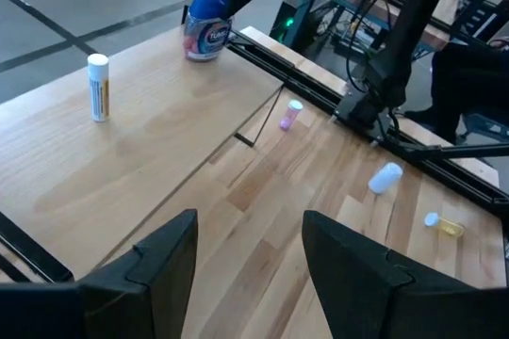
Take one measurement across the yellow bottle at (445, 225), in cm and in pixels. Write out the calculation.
Physical span ≈ 8.0 cm
Opposite edges: (425, 217), (463, 232)
Span in pixels = √((463 − 425)² + (232 − 217)²) = 41 px
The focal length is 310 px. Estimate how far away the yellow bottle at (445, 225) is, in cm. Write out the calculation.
Distance from the camera = focal length × physical span ÷ span in pixels = 310 × 8.0 ÷ 41 = 60.5 cm
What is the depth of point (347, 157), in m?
0.643
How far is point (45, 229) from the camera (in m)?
0.246
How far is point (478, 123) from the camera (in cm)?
189.3
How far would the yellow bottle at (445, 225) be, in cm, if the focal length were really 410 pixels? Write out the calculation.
Distance from the camera = focal length × physical span ÷ span in pixels = 410 × 8.0 ÷ 41 = 80.0 cm
